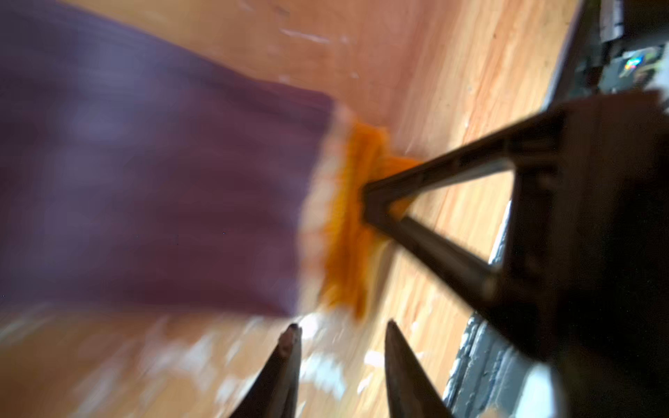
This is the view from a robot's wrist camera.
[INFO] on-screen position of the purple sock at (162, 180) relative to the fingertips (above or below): above
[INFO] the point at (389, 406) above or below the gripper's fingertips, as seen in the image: below
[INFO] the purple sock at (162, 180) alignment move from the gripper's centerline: 65 mm to the left, 55 mm up
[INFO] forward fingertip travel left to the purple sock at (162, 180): 20 mm
